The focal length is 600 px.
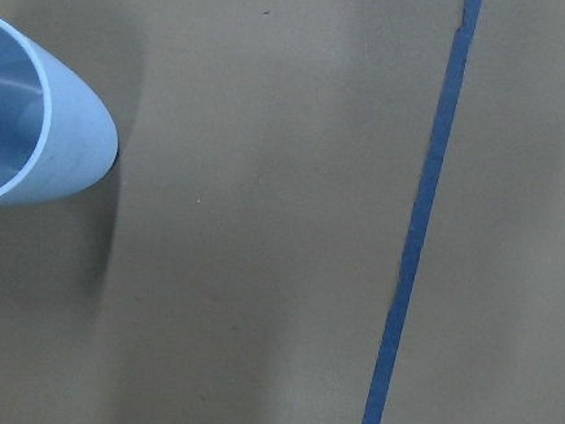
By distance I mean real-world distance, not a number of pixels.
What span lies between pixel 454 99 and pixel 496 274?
98 millimetres

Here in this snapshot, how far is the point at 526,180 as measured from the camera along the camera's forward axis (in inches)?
12.53

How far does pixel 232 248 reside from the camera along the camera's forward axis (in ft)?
1.09

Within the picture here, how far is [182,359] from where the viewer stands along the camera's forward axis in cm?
33.6

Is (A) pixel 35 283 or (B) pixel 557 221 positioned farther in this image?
(A) pixel 35 283

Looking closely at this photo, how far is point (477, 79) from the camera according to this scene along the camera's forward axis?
322 mm

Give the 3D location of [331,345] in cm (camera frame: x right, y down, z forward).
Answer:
(2.7, 7.4, 32.8)

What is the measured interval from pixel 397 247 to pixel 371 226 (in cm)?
1.8

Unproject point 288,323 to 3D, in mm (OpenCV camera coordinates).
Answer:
(3, 62, 330)

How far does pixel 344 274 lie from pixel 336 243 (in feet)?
0.06

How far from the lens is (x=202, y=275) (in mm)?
335

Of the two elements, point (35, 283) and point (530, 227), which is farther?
point (35, 283)

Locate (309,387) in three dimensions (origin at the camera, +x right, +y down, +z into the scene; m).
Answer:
(0.015, 0.097, 0.329)

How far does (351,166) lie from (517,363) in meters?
0.14

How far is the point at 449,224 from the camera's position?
322 mm

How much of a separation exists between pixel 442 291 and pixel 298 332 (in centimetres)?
8.2

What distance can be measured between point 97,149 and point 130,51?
0.07m

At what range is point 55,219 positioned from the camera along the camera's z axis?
0.34 meters

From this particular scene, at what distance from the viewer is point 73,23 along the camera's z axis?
1.129ft

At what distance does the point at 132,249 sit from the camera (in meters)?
0.34
